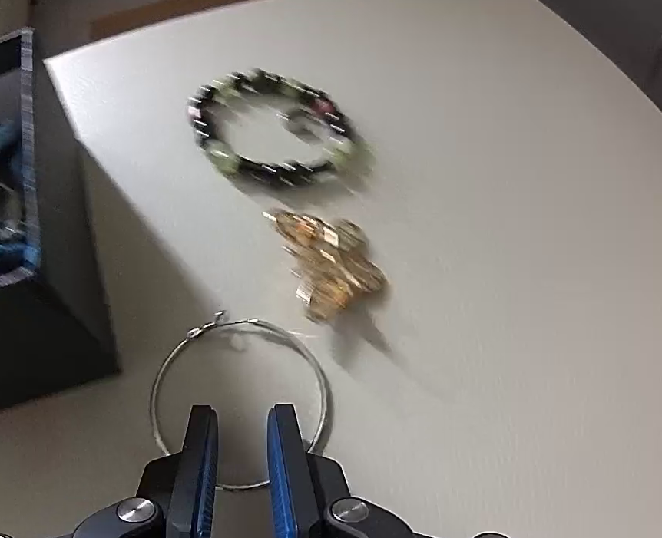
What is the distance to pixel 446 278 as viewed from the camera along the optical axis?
15.1cm

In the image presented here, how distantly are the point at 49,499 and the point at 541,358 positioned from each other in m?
0.15

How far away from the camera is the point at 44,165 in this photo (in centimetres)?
10.3

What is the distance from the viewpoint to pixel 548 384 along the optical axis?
5.24 inches

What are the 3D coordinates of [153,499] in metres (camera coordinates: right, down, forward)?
(-0.029, 0.040, 0.070)

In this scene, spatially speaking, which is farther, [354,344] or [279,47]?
[279,47]

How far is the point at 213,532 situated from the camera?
0.11 meters

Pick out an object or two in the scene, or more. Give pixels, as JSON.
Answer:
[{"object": "thin wire hoop", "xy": [312, 369]}]

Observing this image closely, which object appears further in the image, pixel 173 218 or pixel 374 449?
pixel 173 218

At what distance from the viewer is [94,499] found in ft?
0.35

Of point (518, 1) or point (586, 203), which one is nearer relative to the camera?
point (586, 203)

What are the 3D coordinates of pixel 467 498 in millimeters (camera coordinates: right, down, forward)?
(40, 61, 115)

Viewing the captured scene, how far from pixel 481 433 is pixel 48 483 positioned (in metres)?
0.12

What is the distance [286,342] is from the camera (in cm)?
13.6

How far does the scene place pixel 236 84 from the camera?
0.19 m

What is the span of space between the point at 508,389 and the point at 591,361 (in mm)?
34

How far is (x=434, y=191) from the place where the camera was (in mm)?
169

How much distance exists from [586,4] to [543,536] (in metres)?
0.68
